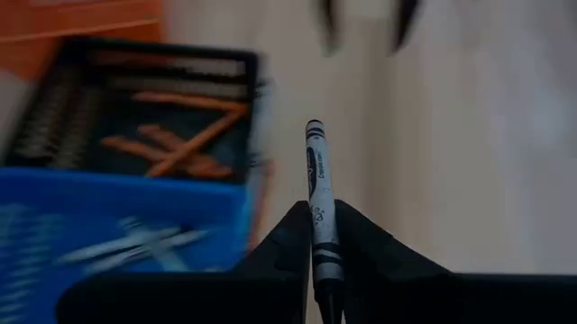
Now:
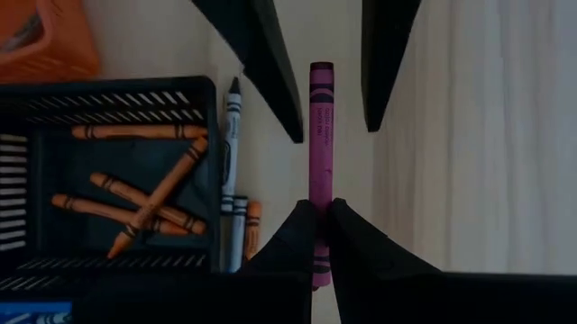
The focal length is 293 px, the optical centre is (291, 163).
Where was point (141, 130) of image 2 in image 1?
[191, 97]
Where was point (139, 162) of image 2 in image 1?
[181, 122]
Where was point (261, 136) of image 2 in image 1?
[279, 116]
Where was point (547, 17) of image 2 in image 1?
[473, 72]
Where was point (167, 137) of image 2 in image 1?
[208, 105]
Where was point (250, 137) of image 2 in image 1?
[271, 116]
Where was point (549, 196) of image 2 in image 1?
[492, 181]
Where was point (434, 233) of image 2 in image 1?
[410, 199]
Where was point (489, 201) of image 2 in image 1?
[450, 179]
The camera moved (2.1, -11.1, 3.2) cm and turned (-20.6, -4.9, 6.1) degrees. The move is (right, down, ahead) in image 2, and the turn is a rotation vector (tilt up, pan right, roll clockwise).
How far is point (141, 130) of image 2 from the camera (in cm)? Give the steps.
Match in image 1: (191, 97)
Lens distortion: small
Corrected for the turn = (191, 97) rotated by (20.6, 4.9, -6.1) degrees = (192, -13)
Disparity in y = -13 - 130 = -143 px
Pixels from centre = -13 - 163 = -176 px
Depth = (focal length * move down - pixels from centre * move ahead) / disparity = (293 * (-11.1) - (-176) * 3.2) / (-143) = (-3252.3 - (-563.2)) / (-143) = -2689.1 / (-143) = 18.8 cm
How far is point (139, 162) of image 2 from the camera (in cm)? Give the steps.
Match in image 1: (181, 122)
Lens distortion: small
Corrected for the turn = (181, 122) rotated by (20.6, 4.9, -6.1) degrees = (188, 19)
Disparity in y = 19 - 162 = -143 px
Pixels from centre = 19 - 163 = -144 px
Depth = (focal length * move down - pixels from centre * move ahead) / disparity = (293 * (-11.1) - (-144) * 3.2) / (-143) = (-3252.3 - (-460.8)) / (-143) = -2791.5 / (-143) = 19.5 cm
